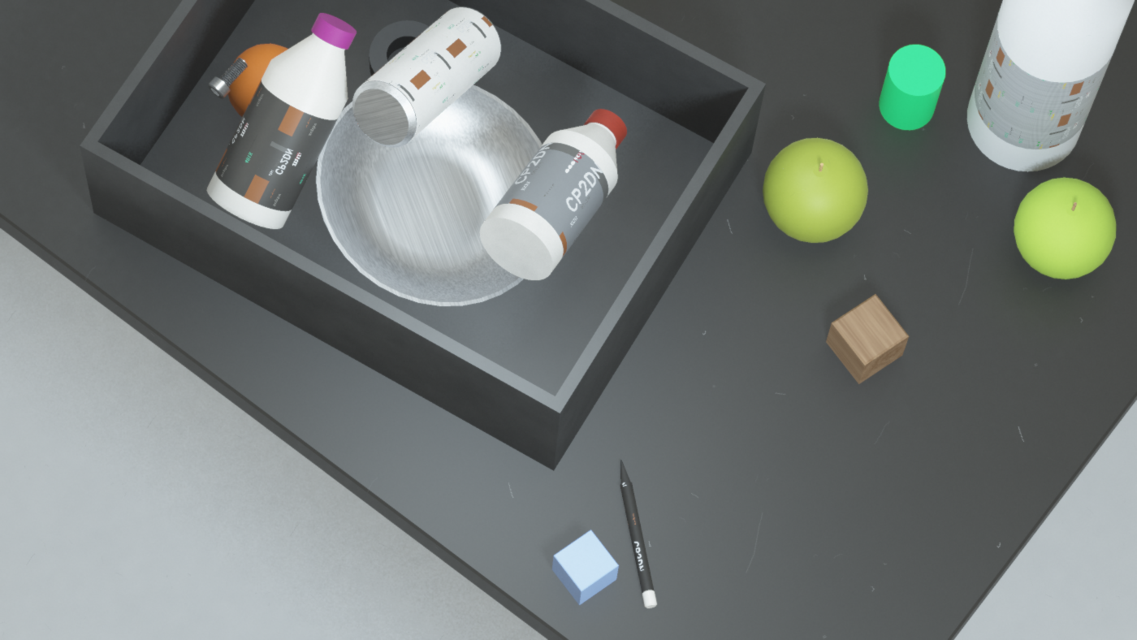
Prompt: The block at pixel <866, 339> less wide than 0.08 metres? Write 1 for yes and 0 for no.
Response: 1

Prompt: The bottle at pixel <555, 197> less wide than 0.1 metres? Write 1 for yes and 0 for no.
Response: 1

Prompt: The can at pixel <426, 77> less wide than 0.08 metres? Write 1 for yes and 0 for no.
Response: 1

